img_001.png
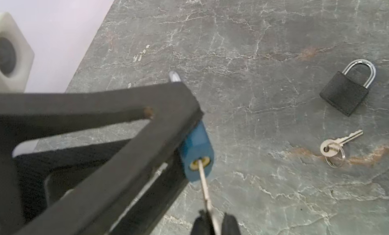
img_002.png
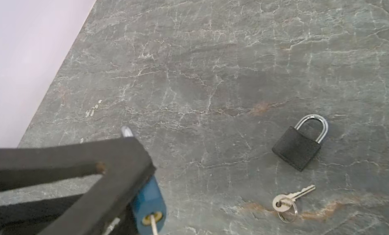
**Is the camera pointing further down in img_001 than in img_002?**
yes

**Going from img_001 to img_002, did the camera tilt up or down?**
up

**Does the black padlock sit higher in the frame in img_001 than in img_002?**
yes

